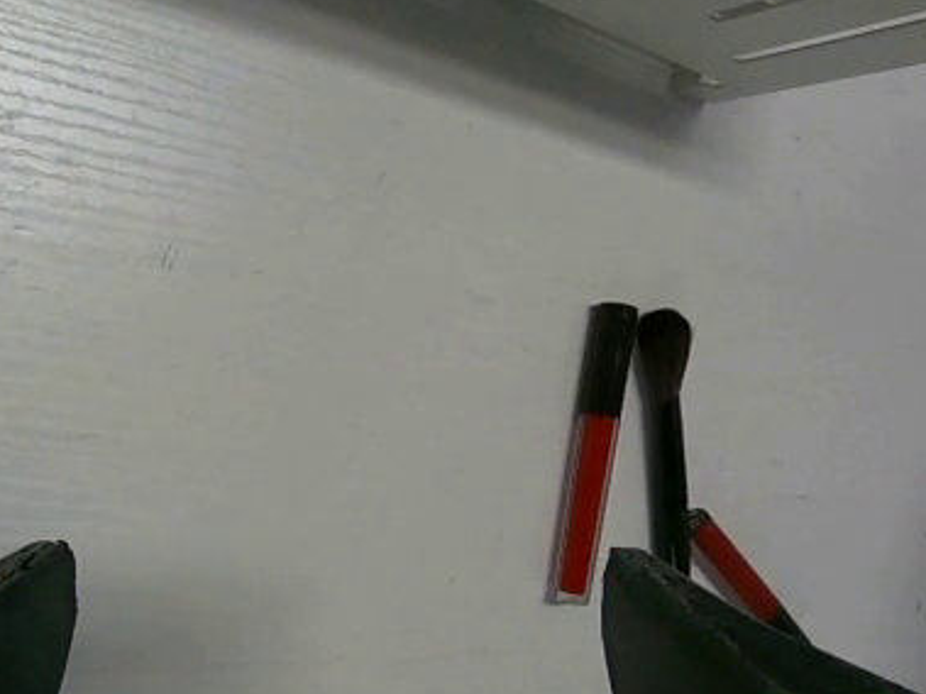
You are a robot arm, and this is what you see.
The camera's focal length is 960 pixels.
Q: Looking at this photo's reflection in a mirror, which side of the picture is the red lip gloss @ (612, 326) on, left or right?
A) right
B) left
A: B) left
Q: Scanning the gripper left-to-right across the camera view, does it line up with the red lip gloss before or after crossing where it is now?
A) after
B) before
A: A) after
